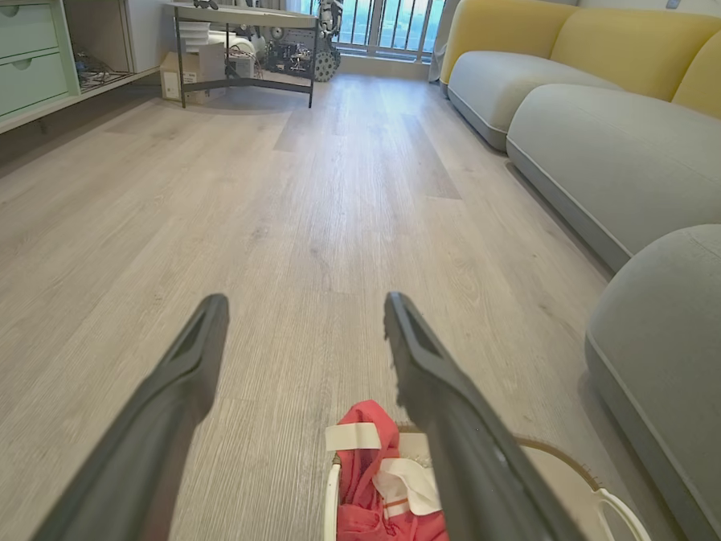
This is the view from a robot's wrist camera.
- From where this photo was taken, how far away is pixel (593, 231)? Give it in metres. Digits only.
= 1.14
- Between pixel (18, 253) and pixel (702, 27), which is at greater depth?
= pixel (702, 27)
- If you measured straight from pixel (593, 231) to pixel (34, 24) with a ruler, what would you get? Give it in metres. Digits only.
= 1.80
- Report the point-to-point distance between pixel (366, 120) and pixel (702, 27). Give it in metres. Digits only.
= 1.45
- distance from camera to pixel (34, 24)? Give it in metres. Digits only.
= 1.08
- Compare pixel (383, 82) with pixel (366, 120): which one is closer to the camera?
= pixel (366, 120)
- Estimate depth: pixel (360, 166). Give it in metres. Digits only.
= 1.56
- What's the distance between pixel (360, 166) and pixel (383, 82)? Give it in metres. Digits only.
= 1.94
